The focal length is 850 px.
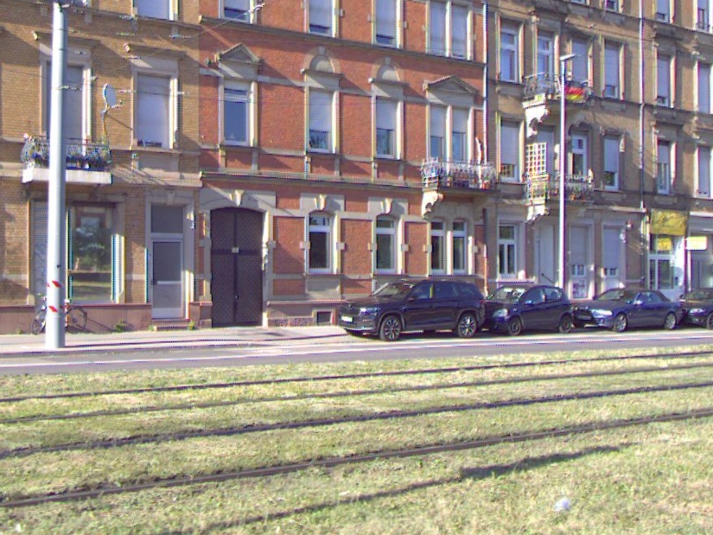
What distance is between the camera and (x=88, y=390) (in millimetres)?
9539

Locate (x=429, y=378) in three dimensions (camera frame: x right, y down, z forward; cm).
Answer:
(90, 139, 1140)

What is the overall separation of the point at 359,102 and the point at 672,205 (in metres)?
17.2

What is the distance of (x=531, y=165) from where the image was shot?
3387cm

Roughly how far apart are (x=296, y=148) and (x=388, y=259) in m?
5.28

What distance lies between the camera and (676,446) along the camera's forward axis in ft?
23.3

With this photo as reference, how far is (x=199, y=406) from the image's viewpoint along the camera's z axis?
8.42 meters

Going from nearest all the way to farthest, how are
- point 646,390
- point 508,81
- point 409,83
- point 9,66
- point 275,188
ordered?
point 646,390 → point 9,66 → point 275,188 → point 409,83 → point 508,81

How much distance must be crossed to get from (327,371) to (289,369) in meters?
0.69

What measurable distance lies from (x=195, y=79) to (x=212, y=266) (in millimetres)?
5525

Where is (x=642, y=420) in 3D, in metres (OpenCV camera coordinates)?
(2.56, 1.35, 8.41)

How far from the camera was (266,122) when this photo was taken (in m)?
27.0

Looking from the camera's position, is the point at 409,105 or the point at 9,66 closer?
the point at 9,66

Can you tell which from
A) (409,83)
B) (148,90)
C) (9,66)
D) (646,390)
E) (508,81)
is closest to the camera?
(646,390)

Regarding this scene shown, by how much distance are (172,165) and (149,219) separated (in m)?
1.71

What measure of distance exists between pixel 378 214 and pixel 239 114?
610 centimetres

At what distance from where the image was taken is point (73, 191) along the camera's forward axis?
2291cm

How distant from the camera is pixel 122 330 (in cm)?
2172

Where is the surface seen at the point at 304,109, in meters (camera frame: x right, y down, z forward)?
(-1.76, -4.97, 28.00)

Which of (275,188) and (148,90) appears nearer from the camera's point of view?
(148,90)

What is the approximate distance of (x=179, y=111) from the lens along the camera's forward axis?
82.1ft

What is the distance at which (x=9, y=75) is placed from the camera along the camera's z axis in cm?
2176

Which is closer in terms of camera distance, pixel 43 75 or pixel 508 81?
pixel 43 75
